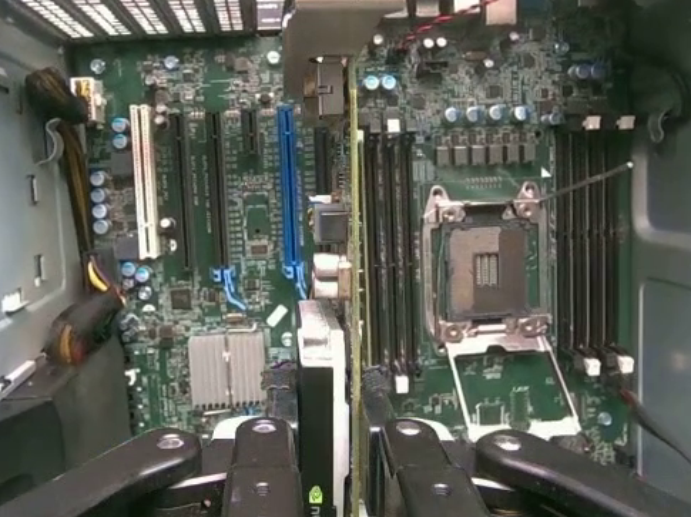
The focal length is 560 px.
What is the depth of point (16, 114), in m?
0.251
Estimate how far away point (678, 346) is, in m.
0.307
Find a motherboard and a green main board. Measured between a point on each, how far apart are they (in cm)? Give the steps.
Motherboard: at (225, 192), depth ≈ 32.7 cm
Green main board: at (228, 76), depth ≈ 32.3 cm
Offset across the image ≈ 6.7 cm
Depth offset = 32.7 - 32.3 = 0.4 cm
Straight-line distance = sqrt(offset across the image^2 + depth offset^2) = sqrt(6.7^2 + 0.4^2) = 6.7 cm
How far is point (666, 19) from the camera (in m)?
0.298
